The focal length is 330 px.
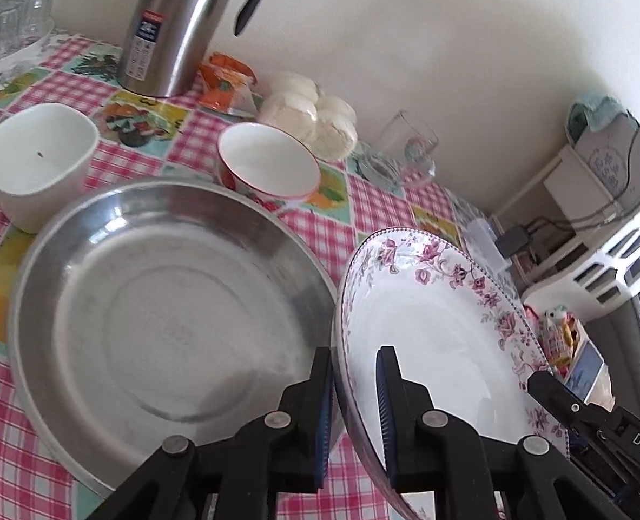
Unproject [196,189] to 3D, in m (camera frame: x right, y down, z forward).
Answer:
(-0.097, -0.055, 0.243)

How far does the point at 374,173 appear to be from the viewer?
1.690ft

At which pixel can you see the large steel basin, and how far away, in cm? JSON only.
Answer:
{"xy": [165, 311], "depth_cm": 21.2}

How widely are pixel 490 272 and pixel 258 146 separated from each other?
1.548 ft

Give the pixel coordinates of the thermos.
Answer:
(186, 2)

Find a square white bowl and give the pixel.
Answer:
[38,165]

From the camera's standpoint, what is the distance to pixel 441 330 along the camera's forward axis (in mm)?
194

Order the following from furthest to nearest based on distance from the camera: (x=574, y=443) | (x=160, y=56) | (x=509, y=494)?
1. (x=160, y=56)
2. (x=574, y=443)
3. (x=509, y=494)

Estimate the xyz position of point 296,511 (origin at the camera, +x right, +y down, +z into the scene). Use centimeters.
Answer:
(-2.2, 18.2, 19.1)

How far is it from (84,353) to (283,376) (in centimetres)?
14.1

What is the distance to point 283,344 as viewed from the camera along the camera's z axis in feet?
0.812

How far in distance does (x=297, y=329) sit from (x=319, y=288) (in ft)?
0.120

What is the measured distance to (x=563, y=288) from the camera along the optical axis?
56.1cm

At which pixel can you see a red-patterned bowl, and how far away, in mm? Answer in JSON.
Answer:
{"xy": [268, 168], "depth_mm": 365}

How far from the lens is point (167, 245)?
0.781ft

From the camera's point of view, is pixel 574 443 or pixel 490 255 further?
pixel 490 255

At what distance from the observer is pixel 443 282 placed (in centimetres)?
20.3

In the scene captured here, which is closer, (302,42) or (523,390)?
(523,390)

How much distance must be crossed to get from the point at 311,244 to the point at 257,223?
110mm

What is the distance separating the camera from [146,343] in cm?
19.2

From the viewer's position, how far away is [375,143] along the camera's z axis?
505 millimetres
